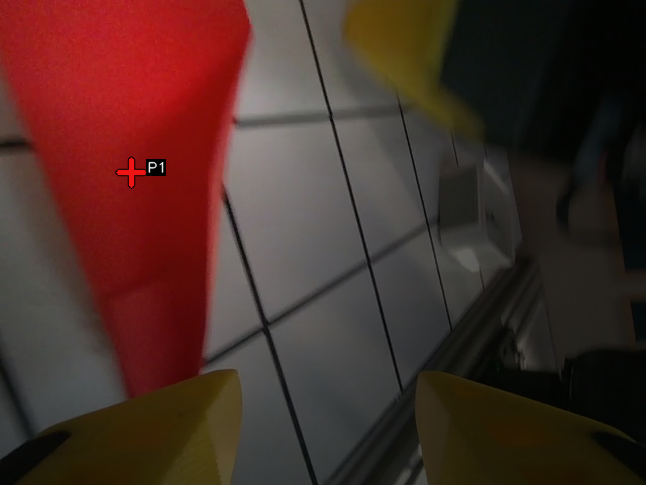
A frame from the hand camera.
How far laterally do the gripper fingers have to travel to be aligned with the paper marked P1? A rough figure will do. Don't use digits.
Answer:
eight centimetres to the left
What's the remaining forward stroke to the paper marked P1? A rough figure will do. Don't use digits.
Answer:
eight centimetres
